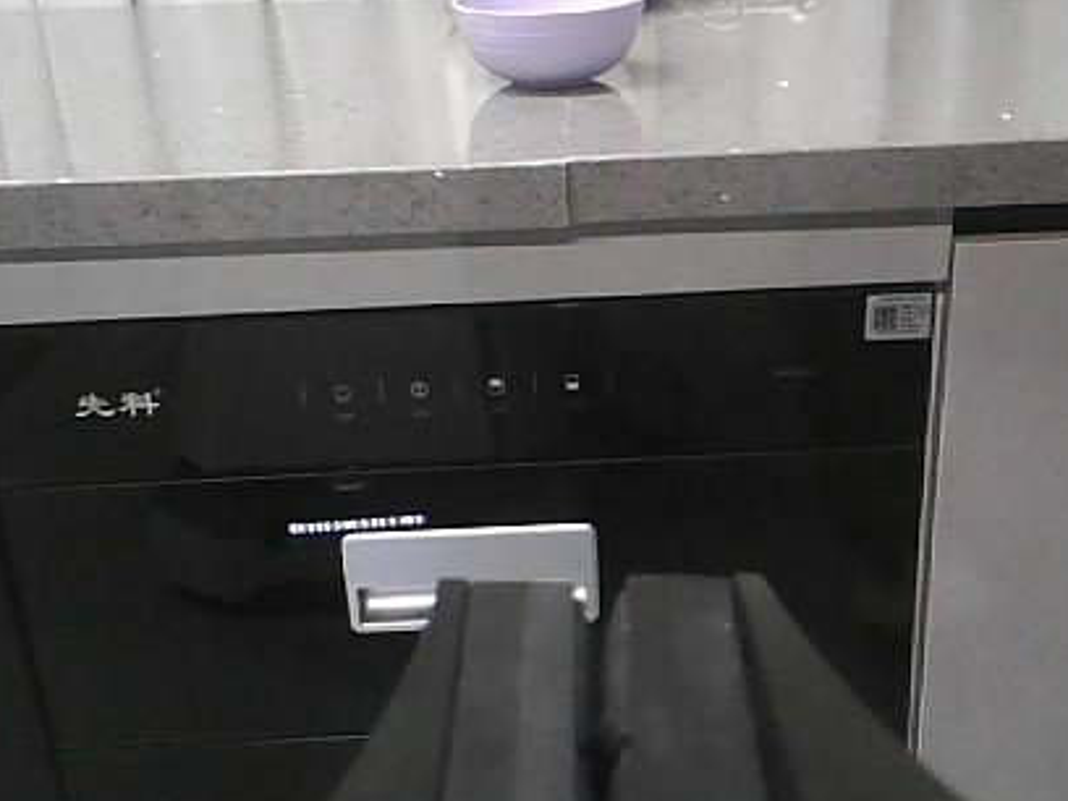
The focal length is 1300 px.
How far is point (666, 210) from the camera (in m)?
0.747
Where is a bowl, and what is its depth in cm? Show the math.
Pixel: (537, 32)
Opposite edges: (464, 36), (632, 36)
Size in the image = 632 - 464 = 168 px
Actual size ≈ 11.3 cm
Distance from the camera = focal length * actual size / size in the image = 1300 * 11.3 / 168 = 87.4 cm
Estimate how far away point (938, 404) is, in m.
0.813
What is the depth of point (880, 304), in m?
0.786
